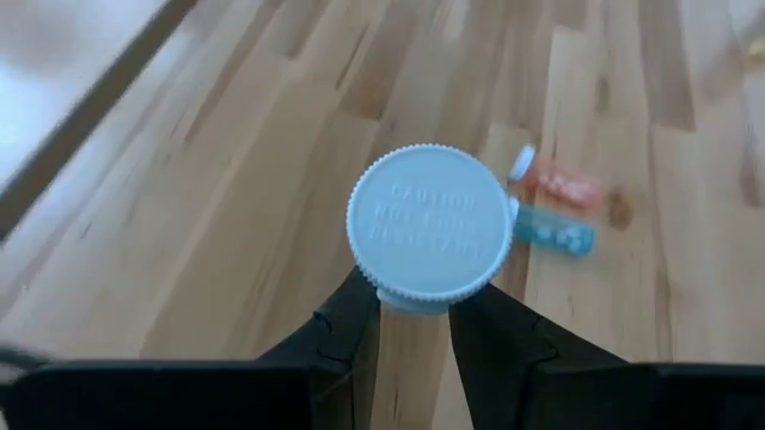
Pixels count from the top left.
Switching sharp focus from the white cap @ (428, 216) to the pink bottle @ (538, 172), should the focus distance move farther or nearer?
farther
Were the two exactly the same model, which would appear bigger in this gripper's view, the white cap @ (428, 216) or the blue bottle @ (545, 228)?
the white cap
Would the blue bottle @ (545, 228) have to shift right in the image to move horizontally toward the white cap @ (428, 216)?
no
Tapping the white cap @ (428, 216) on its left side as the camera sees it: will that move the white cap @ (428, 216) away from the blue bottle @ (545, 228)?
no
